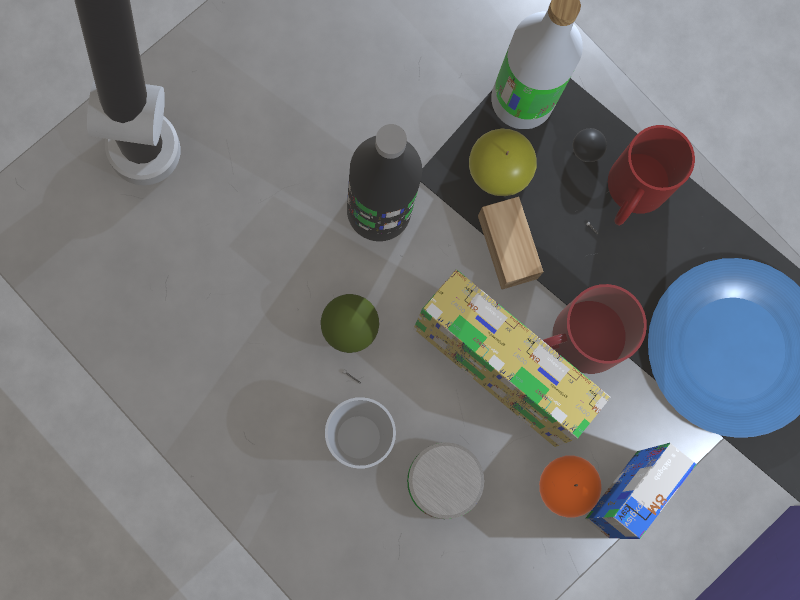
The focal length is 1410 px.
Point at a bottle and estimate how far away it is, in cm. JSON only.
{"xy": [383, 184], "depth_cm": 143.6}
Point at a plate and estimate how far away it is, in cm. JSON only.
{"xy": [729, 347], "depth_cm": 164.3}
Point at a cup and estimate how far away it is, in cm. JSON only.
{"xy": [360, 432], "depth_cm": 160.6}
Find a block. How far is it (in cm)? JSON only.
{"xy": [510, 243], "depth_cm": 160.5}
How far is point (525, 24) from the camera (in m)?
1.484
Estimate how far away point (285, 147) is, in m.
1.660
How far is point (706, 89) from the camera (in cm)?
263.0
